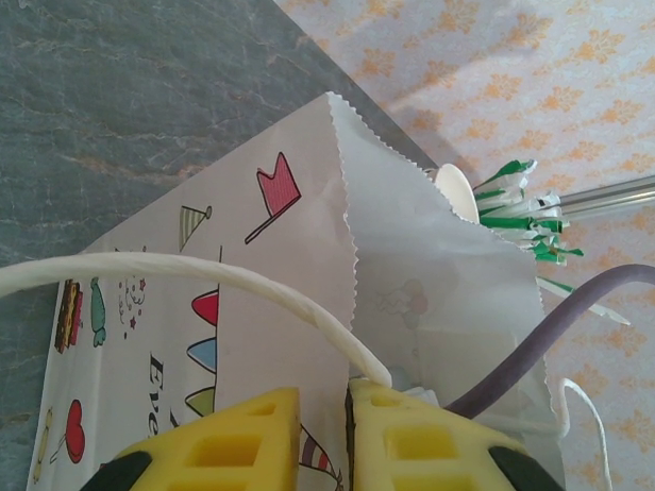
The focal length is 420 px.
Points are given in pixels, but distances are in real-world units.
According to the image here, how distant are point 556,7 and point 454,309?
0.504 m

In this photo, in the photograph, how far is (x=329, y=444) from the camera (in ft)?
0.309

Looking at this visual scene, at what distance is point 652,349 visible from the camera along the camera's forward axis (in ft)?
2.224

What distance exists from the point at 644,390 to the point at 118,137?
2.671ft

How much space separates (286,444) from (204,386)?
2.74 inches

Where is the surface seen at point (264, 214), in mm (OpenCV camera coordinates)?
(-19, -9, 126)

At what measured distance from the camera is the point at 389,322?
189 millimetres

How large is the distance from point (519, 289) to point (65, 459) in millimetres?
232

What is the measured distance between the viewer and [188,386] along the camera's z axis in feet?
0.439

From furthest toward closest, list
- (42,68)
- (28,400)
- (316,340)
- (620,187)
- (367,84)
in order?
(620,187), (367,84), (42,68), (28,400), (316,340)

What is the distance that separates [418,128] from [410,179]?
62.8cm

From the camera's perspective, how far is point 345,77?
606 millimetres

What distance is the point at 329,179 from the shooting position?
110 mm

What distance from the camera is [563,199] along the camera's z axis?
83.9cm

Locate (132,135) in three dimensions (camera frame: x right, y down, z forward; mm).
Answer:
(-162, -92, 345)

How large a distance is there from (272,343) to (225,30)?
0.433 metres

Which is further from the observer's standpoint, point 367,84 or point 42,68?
point 367,84

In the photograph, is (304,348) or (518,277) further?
(518,277)

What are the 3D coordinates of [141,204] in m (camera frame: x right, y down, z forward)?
(-0.152, -0.034, 0.341)

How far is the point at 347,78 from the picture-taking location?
0.610 metres

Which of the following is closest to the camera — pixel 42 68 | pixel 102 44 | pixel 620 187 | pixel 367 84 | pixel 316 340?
pixel 316 340

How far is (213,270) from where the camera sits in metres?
0.095

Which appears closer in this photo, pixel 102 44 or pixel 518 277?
pixel 518 277
